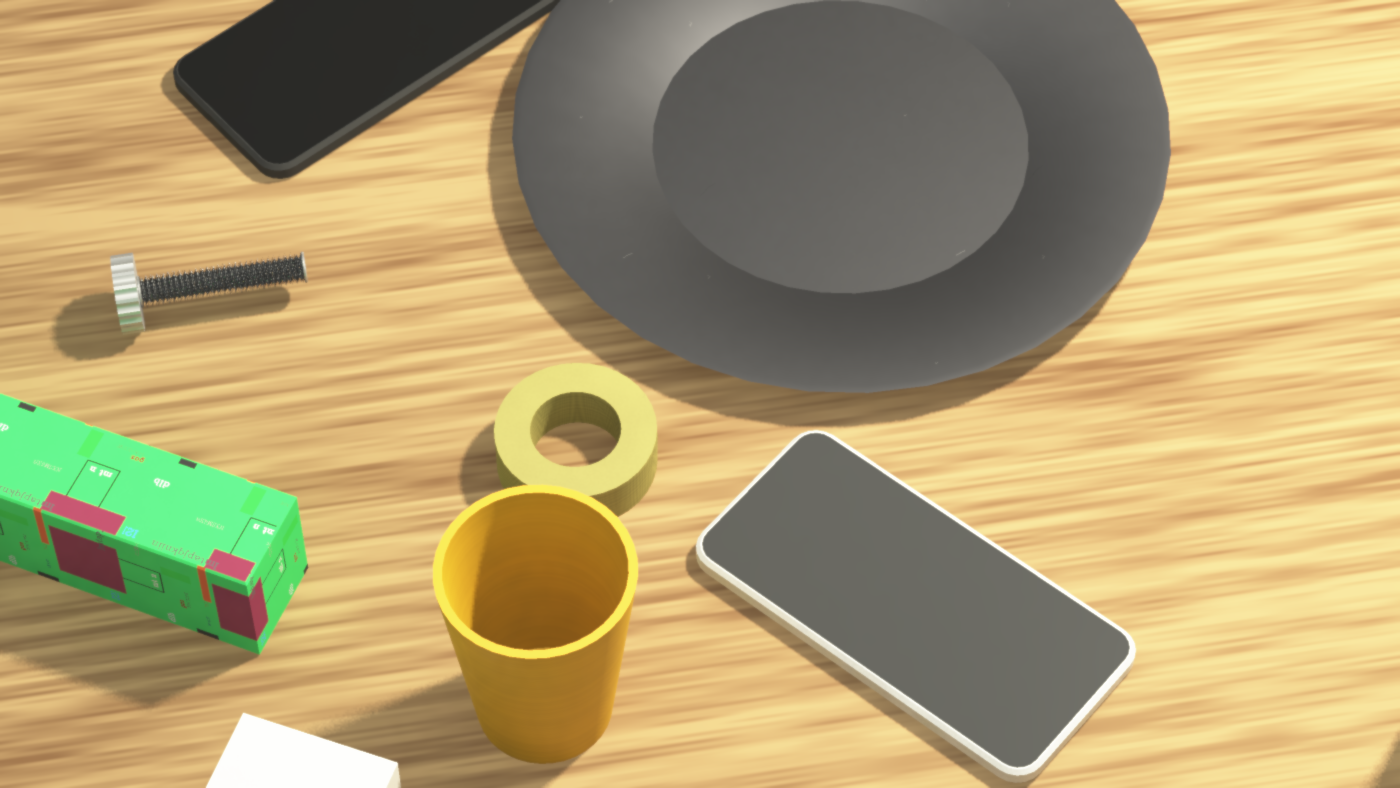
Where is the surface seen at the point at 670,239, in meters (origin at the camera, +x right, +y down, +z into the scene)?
(-0.011, -0.057, 1.357)

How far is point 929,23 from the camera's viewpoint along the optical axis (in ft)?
4.661

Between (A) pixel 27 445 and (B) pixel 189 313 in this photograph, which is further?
(B) pixel 189 313

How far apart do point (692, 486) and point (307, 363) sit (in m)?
0.149

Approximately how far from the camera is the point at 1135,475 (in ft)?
4.282

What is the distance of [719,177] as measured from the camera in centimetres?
137.7

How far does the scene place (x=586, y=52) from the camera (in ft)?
4.599

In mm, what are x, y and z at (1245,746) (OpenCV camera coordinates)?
(183, 118, 1242)

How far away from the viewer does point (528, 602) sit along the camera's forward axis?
1.241 meters

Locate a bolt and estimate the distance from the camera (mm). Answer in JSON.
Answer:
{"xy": [192, 284], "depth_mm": 1333}

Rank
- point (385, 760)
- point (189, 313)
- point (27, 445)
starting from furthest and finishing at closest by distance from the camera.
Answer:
point (189, 313)
point (27, 445)
point (385, 760)

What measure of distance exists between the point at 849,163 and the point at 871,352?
0.093 metres

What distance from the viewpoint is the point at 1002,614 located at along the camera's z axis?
126.2cm

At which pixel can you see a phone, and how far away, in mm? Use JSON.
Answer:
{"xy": [916, 605], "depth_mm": 1265}

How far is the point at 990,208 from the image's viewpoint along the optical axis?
136.9 centimetres

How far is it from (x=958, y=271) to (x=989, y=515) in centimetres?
10.3

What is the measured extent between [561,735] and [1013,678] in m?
0.155

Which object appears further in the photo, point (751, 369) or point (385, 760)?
point (751, 369)

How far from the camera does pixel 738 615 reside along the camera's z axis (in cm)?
127.2
